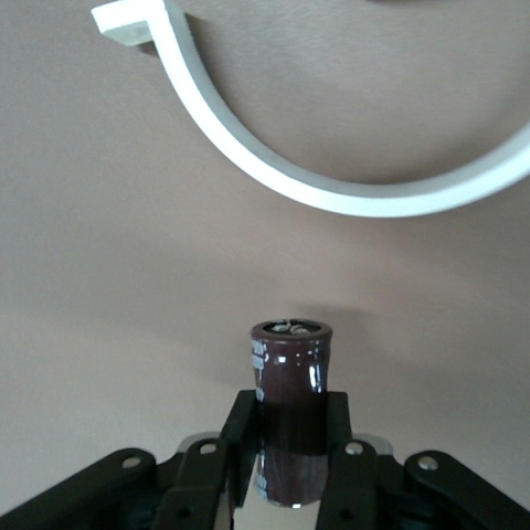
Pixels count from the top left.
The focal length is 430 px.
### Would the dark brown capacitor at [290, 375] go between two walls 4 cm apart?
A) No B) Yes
B

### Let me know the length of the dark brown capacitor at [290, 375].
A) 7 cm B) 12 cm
A

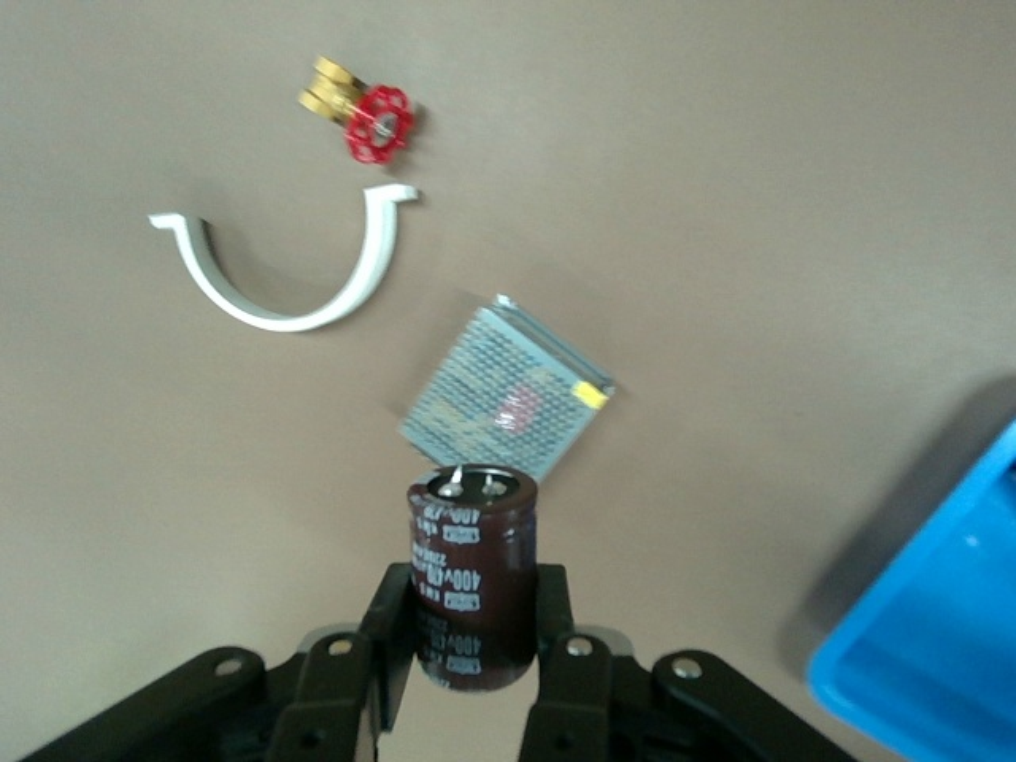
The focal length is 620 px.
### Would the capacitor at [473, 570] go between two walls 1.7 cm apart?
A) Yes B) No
B

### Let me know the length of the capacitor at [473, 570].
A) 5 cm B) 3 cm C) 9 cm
A

